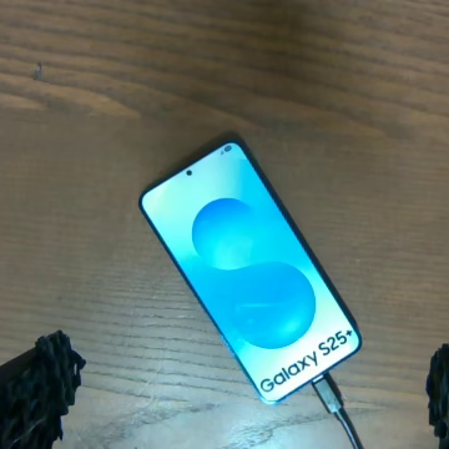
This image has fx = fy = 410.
How much more forward travel do the fingers need to be level with the phone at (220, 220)? Round it. -> Approximately 16 cm.
Which way should I jog the tool to line it up with the phone, left or right? -> Left.
